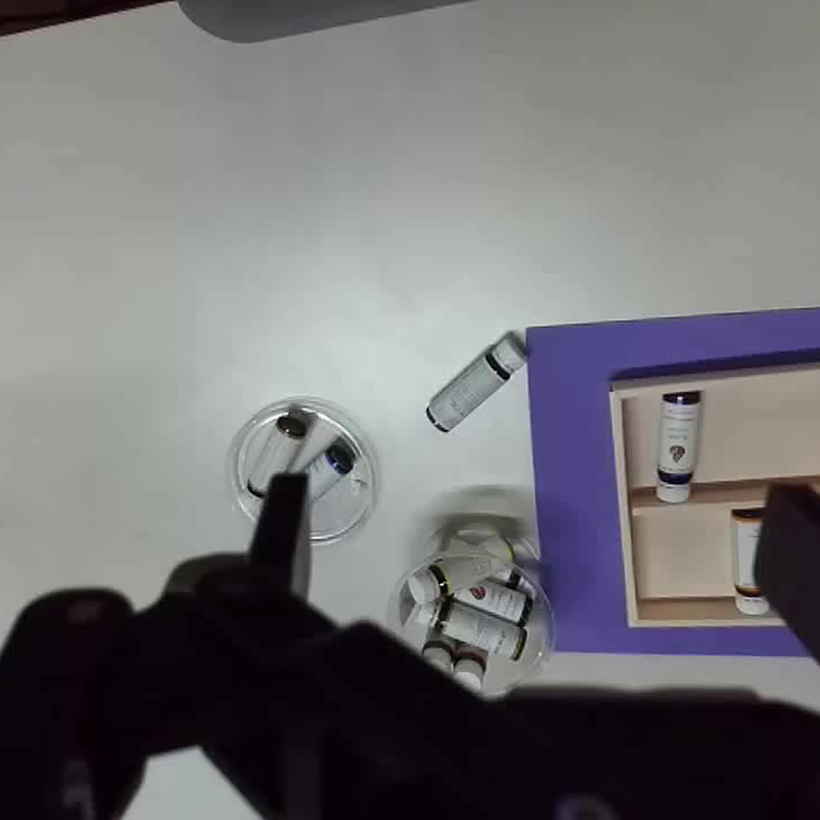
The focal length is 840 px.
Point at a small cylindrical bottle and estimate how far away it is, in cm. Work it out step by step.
Location: (492, 368)
Edge pixels: (432, 421), (521, 343)
Apparent size = √((521 − 432)² + (421 − 343)²) = 118 px
True size ≈ 8.5 cm
Distance from the camera = focal length × true size ÷ apparent size = 840 × 8.5 ÷ 118 = 60.5 cm
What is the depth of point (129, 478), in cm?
68.1
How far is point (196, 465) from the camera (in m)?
0.666
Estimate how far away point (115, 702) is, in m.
0.102
